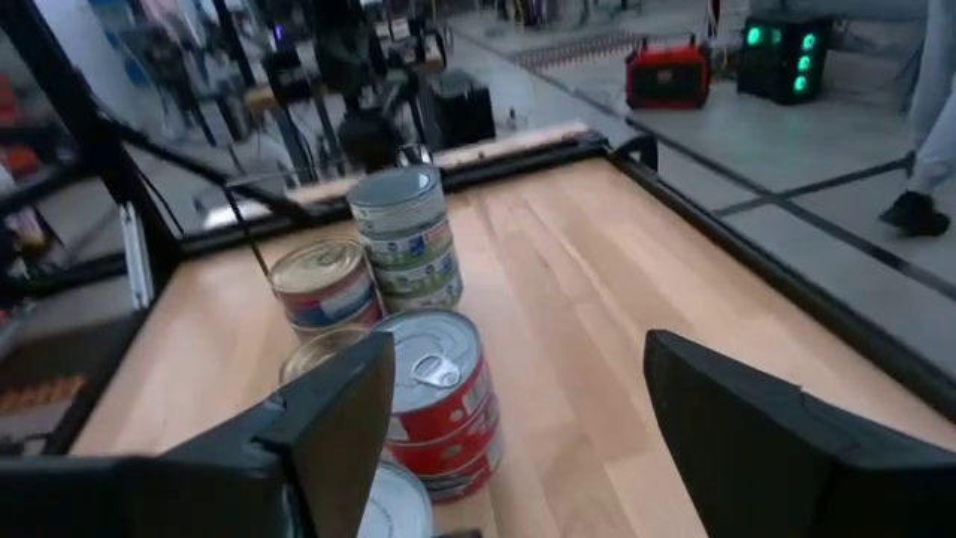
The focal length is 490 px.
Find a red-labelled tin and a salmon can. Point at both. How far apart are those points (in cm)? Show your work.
Red-labelled tin: at (439, 456), depth ≈ 30.3 cm
Salmon can: at (442, 378), depth ≈ 29.6 cm
Offset across the image ≈ 5.0 cm
Depth offset = 30.3 − 29.6 = 0.7 cm
Distance = √(offset across the image² + depth offset²) = √(5.0² + 0.7²) = 5.0 cm
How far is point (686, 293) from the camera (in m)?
0.508
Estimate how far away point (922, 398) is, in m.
0.375
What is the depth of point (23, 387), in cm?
55.7
